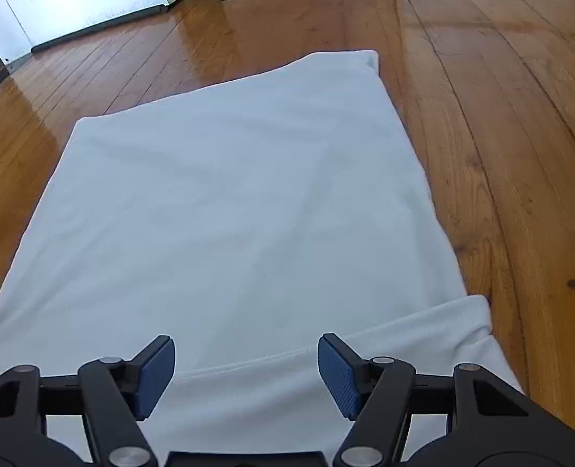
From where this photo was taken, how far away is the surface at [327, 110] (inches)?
~17.2 in.
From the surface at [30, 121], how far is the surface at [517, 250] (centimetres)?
~87.2 cm.
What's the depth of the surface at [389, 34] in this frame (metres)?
~0.561 m.
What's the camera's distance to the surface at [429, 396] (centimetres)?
~8.4 cm.
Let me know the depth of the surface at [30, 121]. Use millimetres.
~692 mm.
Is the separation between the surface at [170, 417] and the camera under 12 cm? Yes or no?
No.
